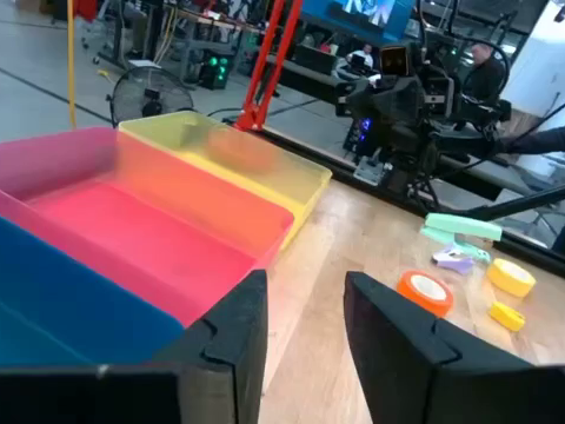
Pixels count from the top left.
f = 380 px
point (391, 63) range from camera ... 0.60m
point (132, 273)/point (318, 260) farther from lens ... point (318, 260)
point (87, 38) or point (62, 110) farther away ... point (87, 38)
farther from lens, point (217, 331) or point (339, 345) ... point (339, 345)
